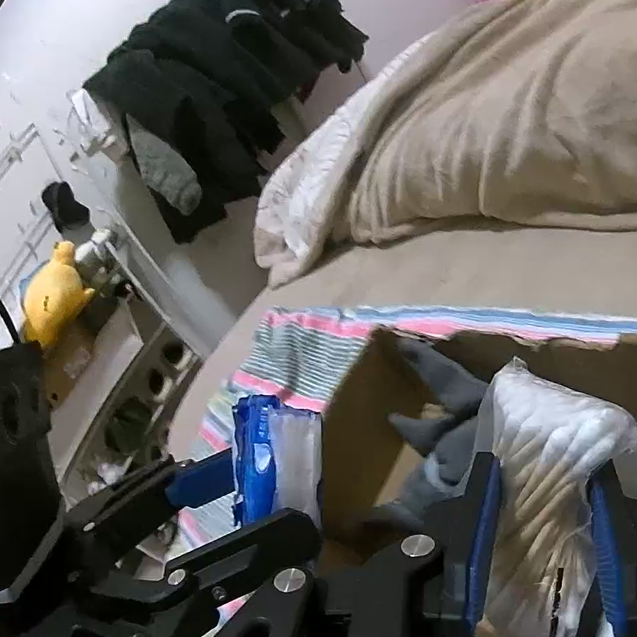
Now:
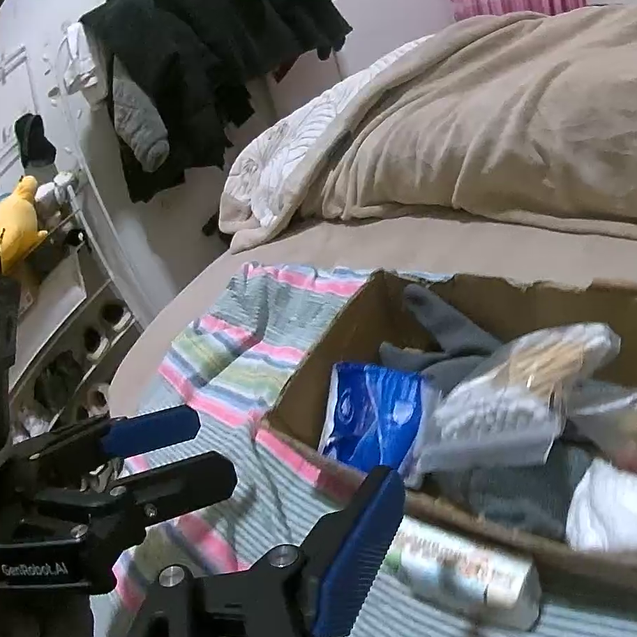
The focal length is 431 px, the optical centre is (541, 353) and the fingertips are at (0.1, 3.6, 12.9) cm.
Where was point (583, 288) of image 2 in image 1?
[609, 345]
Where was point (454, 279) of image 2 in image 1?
[457, 337]
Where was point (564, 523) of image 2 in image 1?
out of view
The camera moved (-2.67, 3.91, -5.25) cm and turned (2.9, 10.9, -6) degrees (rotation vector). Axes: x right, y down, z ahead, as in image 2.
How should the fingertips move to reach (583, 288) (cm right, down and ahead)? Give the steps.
Match in image 1: (609, 345)
Lens distortion: small
Without the rotation = (609, 345) rotated by (-2.9, -10.9, 6) degrees = (526, 370)
Disparity in y = 370 - 288 = 82 px
Pixels from centre = 370 - 353 = 17 px
Depth = (focal length × move down - pixels from centre × move ahead) / disparity = (431 × 3.91 - 17 × (-5.25)) / 82 = (1685.21 - (-89.25)) / 82 = 1774.46 / 82 = 21.6 cm
Right of the camera = (x - centre x) × depth / focal length = (583 - 541) × 21.6 / 431 = 2.1 cm
Down from the camera = (y - centre y) × depth / focal length = (288 - 353) × 21.6 / 431 = -3.3 cm
From the fingertips = (right, down, depth) - fingertips = (2.1, -3.3, 21.6) - (0.1, 3.6, 12.9) = (2.0, -6.9, 8.7) cm
Between the fingers? no
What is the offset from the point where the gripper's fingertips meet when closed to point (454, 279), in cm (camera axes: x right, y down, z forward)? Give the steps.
Match in image 1: (457, 337)
Lens distortion: small
Without the rotation = (457, 337) rotated by (-2.9, -10.9, 6) degrees = (369, 345)
Disparity in x = 369 - 454 = -85 px
Pixels from centre = 369 - 541 = -172 px
Depth = (focal length × move right - pixels from centre × move ahead) / disparity = (431 × (-2.67) - (-172) × (-5.25)) / (-85) = (-1150.77 - 903) / (-85) = -2053.77 / (-85) = 24.2 cm
Right of the camera = (x - centre x) × depth / focal length = (454 - 541) × 24.2 / 431 = -4.9 cm
Down from the camera = (y - centre y) × depth / focal length = (279 - 353) × 24.2 / 431 = -4.2 cm
From the fingertips = (right, down, depth) - fingertips = (-4.9, -4.2, 24.2) - (0.1, 3.6, 12.9) = (-5.0, -7.8, 11.3) cm
Between the fingers? no
